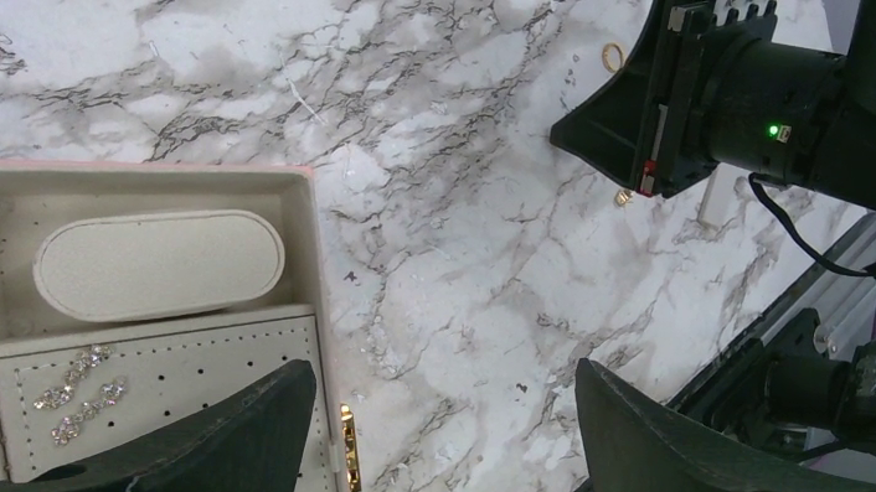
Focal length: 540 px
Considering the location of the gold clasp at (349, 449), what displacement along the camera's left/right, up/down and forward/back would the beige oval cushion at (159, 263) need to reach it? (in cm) 5.1cm to the right, 7.1cm down and 4.3cm forward
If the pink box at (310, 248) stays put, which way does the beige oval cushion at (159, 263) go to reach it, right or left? Right
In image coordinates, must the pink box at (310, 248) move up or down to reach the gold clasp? Down
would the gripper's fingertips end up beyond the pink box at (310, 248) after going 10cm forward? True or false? True
